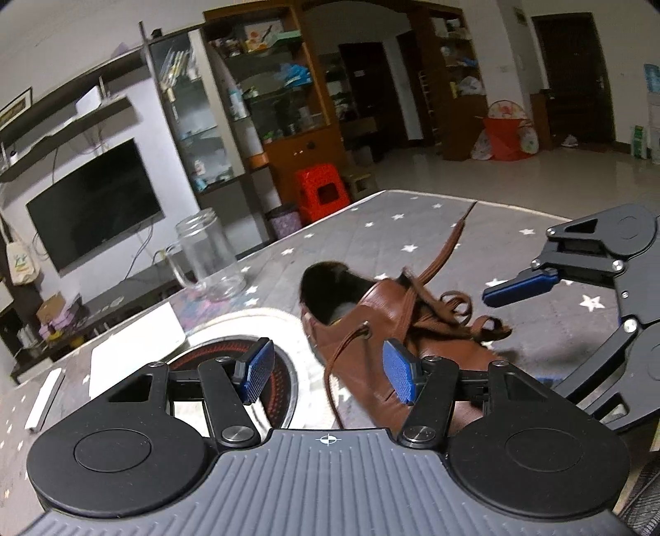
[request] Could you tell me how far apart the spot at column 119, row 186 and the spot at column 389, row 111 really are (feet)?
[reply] 13.3 feet.
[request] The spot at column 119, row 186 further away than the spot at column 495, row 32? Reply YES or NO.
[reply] NO.
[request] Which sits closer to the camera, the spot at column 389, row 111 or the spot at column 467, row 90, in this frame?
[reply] The spot at column 467, row 90.
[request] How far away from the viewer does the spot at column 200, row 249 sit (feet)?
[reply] 1.5 feet.
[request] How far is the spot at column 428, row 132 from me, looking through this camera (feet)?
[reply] 13.8 feet.
